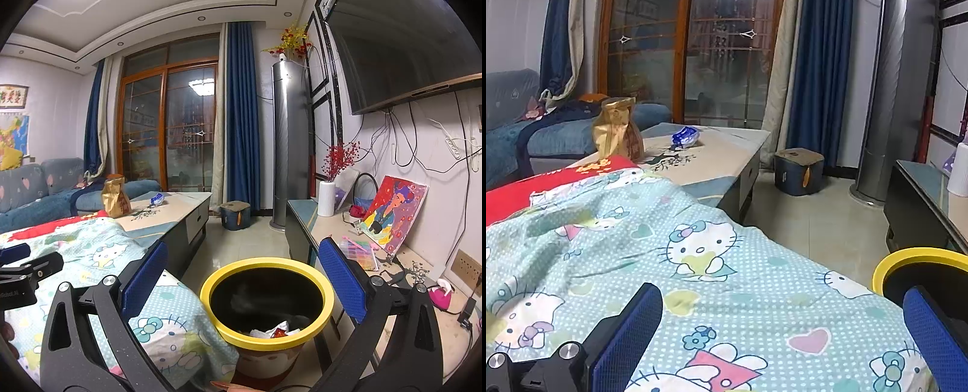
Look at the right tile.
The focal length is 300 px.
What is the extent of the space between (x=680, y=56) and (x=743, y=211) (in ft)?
5.117

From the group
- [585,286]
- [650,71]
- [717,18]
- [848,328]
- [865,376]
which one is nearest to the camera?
[865,376]

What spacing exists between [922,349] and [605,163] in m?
0.685

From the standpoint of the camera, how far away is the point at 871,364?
19.0 centimetres

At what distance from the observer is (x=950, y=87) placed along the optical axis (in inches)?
51.60

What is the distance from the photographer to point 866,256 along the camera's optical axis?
4.189ft

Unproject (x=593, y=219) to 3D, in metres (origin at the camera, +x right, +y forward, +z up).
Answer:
(-0.197, 0.405, -0.032)

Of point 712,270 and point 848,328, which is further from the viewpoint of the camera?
point 712,270

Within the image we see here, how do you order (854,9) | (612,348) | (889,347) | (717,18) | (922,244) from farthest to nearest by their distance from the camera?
1. (717,18)
2. (854,9)
3. (922,244)
4. (889,347)
5. (612,348)

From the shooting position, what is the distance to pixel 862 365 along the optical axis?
0.624ft

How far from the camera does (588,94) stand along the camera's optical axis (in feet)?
7.993

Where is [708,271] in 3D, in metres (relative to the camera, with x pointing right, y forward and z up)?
(-0.022, 0.318, -0.081)

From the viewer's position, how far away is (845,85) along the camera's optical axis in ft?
6.053

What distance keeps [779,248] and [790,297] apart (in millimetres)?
93

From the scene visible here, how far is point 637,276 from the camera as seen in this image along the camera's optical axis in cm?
29.3

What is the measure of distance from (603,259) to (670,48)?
2.441 metres

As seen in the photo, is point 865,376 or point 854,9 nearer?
point 865,376

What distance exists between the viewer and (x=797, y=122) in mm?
2023

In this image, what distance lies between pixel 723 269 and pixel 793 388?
0.522 feet

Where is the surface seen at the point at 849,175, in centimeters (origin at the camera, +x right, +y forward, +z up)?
(93.0, 214.7, 16.2)

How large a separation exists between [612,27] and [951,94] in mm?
2794

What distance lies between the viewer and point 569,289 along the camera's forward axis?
0.275m

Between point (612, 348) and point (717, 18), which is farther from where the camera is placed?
point (717, 18)
